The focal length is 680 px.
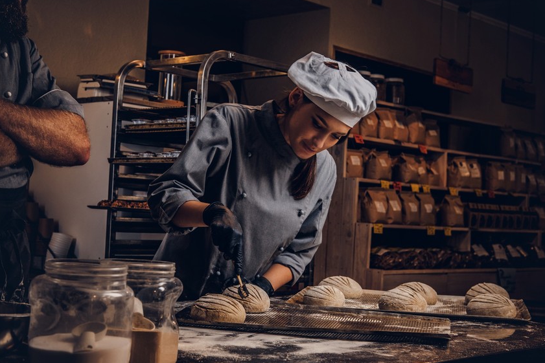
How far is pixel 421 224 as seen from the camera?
19.3ft

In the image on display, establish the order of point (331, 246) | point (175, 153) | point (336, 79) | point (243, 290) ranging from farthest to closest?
point (331, 246), point (175, 153), point (336, 79), point (243, 290)

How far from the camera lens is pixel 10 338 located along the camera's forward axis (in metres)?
1.07

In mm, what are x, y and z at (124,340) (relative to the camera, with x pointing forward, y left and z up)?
(980, 215, -231)

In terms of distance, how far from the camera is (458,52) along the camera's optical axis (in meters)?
7.10

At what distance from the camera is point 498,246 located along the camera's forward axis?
6.62m

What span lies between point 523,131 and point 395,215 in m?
2.42

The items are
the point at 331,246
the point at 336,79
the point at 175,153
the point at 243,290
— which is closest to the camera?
the point at 243,290

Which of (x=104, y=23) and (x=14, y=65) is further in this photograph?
(x=104, y=23)

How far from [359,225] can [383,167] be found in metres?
0.60

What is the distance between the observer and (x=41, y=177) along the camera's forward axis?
258 centimetres

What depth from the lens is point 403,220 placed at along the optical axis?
5736 millimetres

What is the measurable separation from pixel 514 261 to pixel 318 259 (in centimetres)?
237

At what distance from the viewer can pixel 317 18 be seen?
19.2 ft

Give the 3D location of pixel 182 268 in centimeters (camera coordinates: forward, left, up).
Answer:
(218, 29, -28)

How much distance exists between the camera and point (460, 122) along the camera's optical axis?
266 inches

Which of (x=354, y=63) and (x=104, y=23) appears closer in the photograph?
(x=104, y=23)

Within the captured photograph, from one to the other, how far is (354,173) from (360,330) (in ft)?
13.5

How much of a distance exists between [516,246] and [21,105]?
19.1ft

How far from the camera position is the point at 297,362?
119cm

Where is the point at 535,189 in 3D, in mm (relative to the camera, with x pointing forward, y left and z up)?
(7120, -2759, -82)

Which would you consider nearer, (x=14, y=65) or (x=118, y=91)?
(x=14, y=65)

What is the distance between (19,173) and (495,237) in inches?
222
